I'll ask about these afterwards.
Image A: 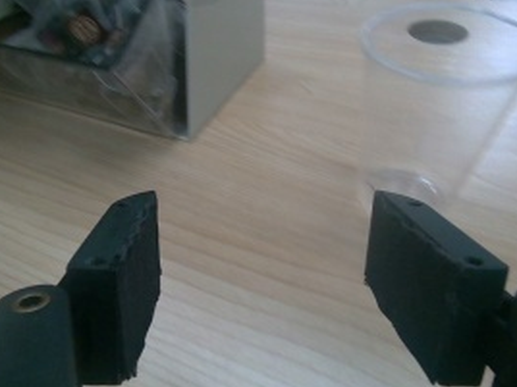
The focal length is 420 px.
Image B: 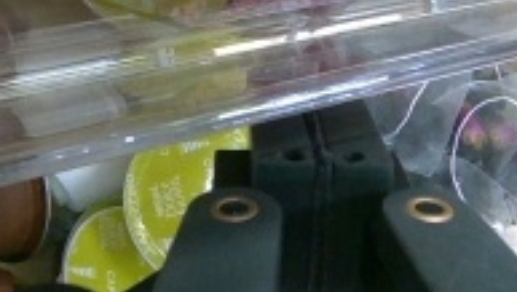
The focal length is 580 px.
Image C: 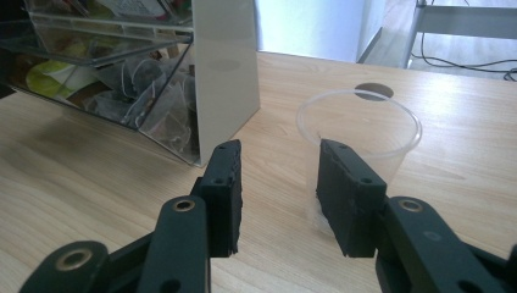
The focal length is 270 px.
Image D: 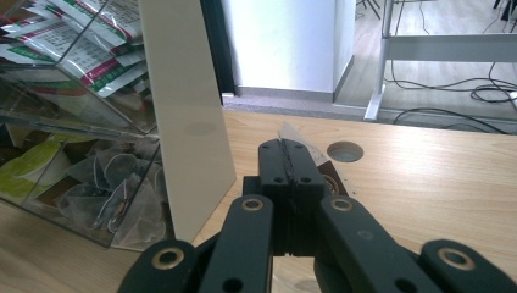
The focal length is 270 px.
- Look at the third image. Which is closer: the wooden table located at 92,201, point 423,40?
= wooden table located at 92,201
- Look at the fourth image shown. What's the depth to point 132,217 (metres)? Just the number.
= 0.21
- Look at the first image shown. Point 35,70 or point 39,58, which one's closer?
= point 39,58
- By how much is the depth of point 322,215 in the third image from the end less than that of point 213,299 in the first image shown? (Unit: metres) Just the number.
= 0.11
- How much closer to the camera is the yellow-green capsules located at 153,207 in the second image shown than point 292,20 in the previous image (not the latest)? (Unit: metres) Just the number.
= 1.57
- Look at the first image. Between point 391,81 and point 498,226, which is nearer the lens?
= point 391,81
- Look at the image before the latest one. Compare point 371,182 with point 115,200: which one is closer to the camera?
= point 371,182
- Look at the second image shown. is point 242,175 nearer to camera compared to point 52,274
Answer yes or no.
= yes
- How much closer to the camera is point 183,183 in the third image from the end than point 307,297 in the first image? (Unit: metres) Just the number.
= 0.04
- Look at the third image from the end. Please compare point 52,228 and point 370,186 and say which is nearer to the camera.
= point 370,186
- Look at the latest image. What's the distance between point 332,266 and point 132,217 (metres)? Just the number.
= 0.19
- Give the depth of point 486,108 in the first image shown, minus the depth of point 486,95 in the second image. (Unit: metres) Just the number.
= -0.04
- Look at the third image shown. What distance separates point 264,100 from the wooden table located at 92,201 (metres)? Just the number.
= 0.23
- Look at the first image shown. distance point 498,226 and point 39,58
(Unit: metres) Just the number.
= 0.26
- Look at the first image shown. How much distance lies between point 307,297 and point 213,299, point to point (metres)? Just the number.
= 0.04
